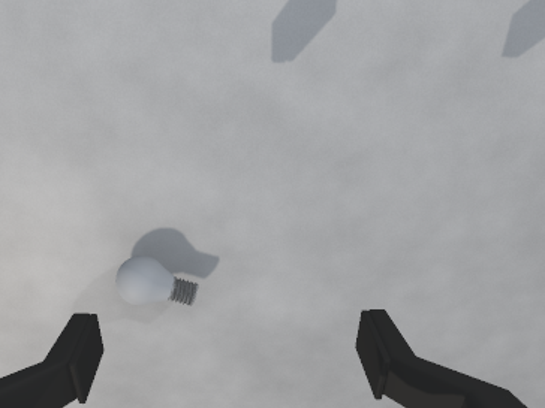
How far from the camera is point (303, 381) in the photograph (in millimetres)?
290

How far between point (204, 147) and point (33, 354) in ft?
0.594

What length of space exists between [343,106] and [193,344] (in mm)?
170

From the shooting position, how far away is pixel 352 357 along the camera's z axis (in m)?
0.284

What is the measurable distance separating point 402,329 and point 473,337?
0.050m

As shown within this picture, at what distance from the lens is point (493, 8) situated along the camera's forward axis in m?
0.196

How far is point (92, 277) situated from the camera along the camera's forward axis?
0.766ft

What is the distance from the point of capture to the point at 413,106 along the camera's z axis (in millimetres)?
211

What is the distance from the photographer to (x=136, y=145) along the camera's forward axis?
203mm

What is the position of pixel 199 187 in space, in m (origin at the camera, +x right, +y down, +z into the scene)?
(-0.038, -0.008, 0.217)

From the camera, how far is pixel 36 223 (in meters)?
0.215

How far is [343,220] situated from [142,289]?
0.113 m

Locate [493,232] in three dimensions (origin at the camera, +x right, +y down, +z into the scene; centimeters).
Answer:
(12.3, 1.7, 24.9)

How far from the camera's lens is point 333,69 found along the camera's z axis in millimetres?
199

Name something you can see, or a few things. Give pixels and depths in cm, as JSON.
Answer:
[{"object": "bulb", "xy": [151, 283], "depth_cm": 21.2}]
